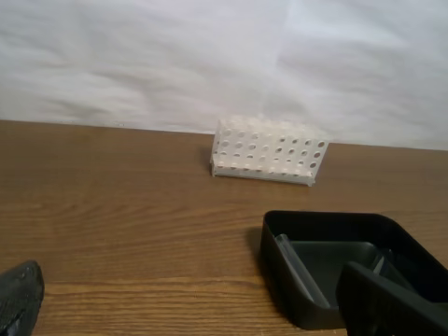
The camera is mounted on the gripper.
<question>What is the projected distance from the fingertips to the rack at (x=269, y=150) along the approach direction (m)?</question>
<answer>0.39</answer>
<question>Does the end effector need a leftward or rightward shift to align with the tray at (x=270, y=244)?</question>
<answer>right</answer>
<question>Left of the end effector or right of it, where's the rack at (x=269, y=150)?</question>
<answer>right</answer>
